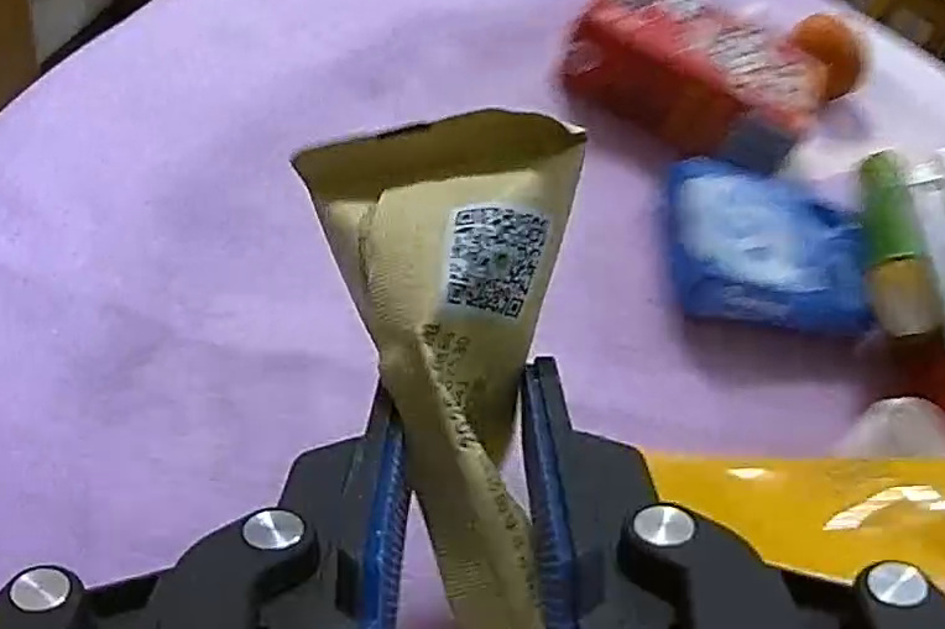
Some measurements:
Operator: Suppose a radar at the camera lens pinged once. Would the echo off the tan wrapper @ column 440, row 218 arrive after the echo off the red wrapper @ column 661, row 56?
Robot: no
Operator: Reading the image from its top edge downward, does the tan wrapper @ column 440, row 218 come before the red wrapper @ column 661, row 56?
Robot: no
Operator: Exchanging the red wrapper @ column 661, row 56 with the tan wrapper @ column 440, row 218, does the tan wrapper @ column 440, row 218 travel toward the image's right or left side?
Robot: right
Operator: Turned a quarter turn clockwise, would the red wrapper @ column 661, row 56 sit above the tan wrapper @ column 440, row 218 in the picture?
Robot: no
